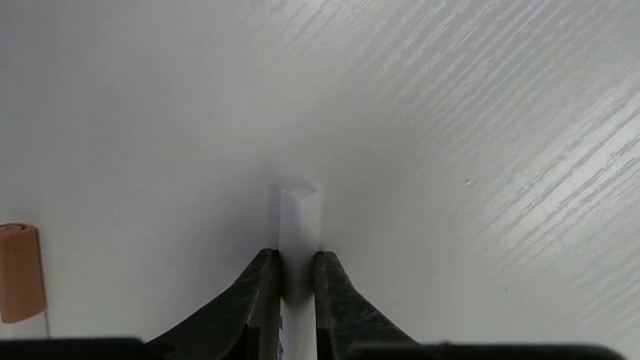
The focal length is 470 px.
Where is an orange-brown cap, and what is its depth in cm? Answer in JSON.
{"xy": [14, 240], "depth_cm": 14.2}
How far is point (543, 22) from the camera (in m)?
0.124
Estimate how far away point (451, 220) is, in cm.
14.0
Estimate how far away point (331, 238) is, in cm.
14.3
